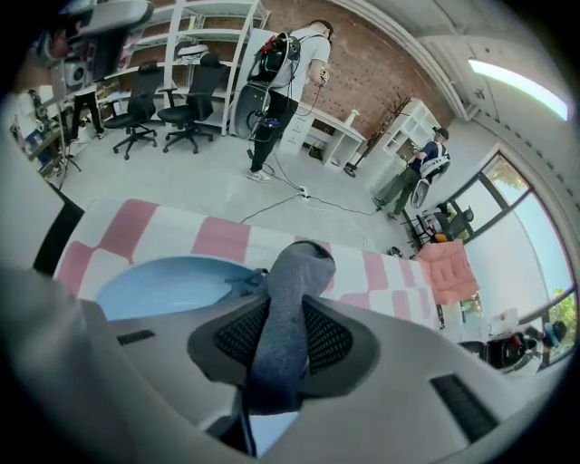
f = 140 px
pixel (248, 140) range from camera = 187 centimetres
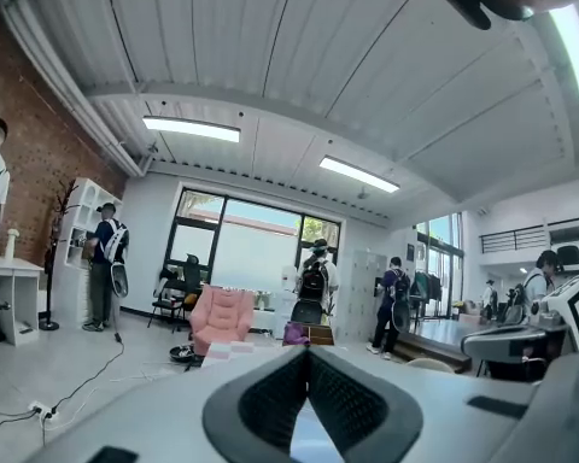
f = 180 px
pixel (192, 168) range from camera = 339 centimetres
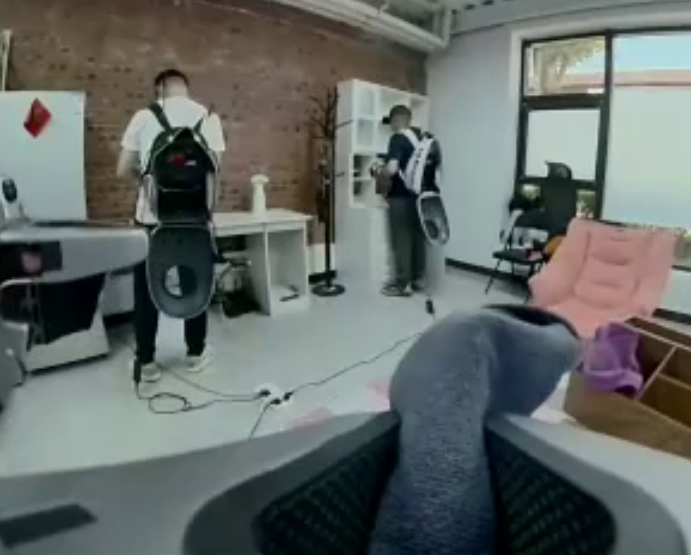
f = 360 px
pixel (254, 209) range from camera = 294 centimetres
